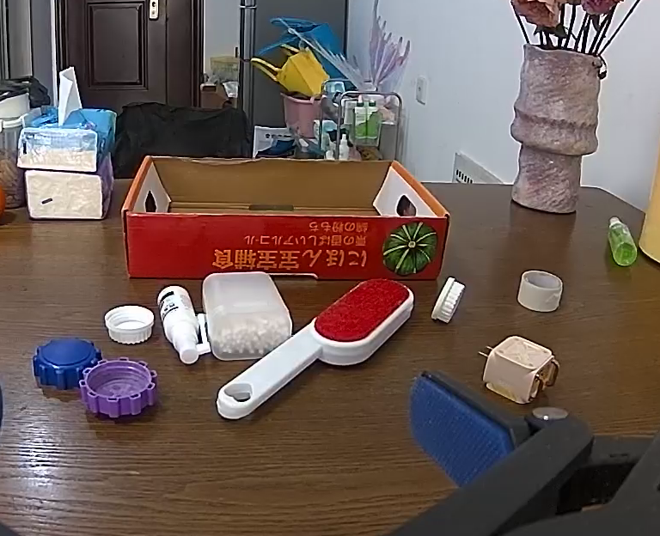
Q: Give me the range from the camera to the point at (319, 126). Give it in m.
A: That's 2.787 metres.
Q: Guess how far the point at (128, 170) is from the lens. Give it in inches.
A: 80.5 inches from the camera.
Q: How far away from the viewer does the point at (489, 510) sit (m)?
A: Maybe 0.075 metres.
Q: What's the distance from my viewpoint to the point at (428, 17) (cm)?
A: Its depth is about 213.8 centimetres.
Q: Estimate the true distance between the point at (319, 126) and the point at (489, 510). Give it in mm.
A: Just about 2788 millimetres.
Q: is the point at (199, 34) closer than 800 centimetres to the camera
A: Yes.
